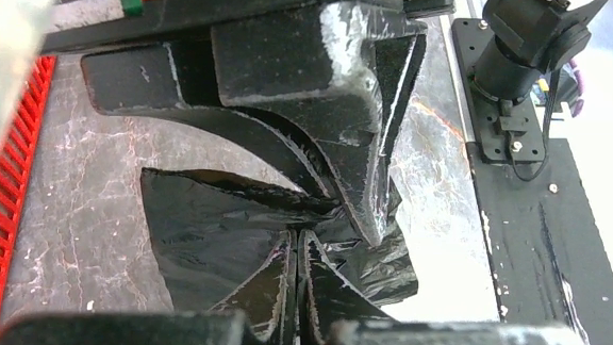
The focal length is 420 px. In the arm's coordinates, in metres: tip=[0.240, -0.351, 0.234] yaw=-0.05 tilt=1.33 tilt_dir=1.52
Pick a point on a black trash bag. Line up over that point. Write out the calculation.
Black trash bag: at (217, 224)
Spot straight below the gripper: (297, 242)
Error right in the image ~ -0.029 m
Error up in the image ~ 0.009 m
Image right, in the arm's axes = (cos(yaw), sin(yaw)) = (cos(-0.05), sin(-0.05)) = (0.999, -0.050)
Image up, in the arm's axes = (-sin(yaw), cos(yaw)) = (0.050, 0.999)
Move = error right * image right + error up * image up = -0.029 * (0.999, -0.050) + 0.009 * (0.050, 0.999) = (-0.029, 0.010) m
Target = tip + move = (0.240, -0.351) + (-0.029, 0.010) = (0.211, -0.341) m
Length of the move = sqrt((-0.029)**2 + 0.010**2) = 0.031 m
Lined up to begin with (within 0.02 m)? 0.031 >= 0.02, so no
